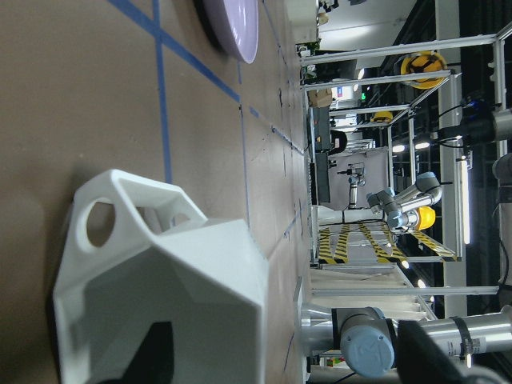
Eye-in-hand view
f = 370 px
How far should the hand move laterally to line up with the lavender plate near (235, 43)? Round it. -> 3 cm to the left
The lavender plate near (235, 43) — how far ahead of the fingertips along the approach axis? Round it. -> 20 cm
